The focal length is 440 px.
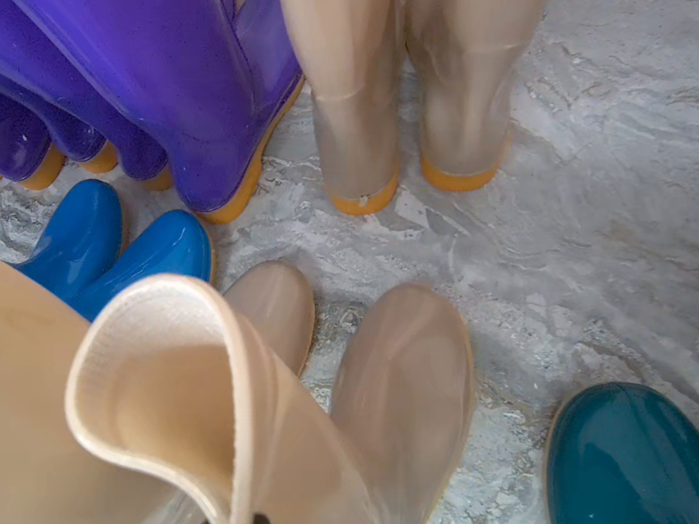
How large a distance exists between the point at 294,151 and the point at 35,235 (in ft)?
0.994

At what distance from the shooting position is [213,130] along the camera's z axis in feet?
1.039

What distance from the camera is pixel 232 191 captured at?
1.217 ft

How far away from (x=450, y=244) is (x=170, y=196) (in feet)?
0.866

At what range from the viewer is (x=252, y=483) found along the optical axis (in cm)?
7.9

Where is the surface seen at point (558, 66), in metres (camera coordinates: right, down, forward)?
(0.160, -0.146, 0.424)

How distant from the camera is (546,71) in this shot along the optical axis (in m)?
0.423

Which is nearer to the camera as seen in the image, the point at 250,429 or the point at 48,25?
the point at 250,429

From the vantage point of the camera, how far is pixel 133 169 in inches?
15.08

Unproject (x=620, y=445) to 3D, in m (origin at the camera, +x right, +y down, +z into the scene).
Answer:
(0.142, 0.095, 0.280)

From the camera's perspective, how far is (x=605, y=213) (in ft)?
1.222

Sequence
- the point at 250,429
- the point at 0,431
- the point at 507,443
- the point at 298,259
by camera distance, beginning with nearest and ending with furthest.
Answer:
the point at 250,429 < the point at 0,431 < the point at 507,443 < the point at 298,259

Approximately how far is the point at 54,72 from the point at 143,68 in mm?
94

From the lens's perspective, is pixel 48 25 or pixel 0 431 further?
pixel 48 25

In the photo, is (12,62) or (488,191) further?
(488,191)

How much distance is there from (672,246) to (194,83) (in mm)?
335

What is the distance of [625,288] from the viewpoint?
1.158ft

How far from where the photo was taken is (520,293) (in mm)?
356

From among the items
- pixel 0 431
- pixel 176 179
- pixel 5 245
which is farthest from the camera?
pixel 5 245

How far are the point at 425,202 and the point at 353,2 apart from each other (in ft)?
0.685

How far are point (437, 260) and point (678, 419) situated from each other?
0.522ft

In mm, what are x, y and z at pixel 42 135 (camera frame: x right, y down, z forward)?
(-321, -126, 409)

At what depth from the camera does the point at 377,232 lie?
38.7 cm
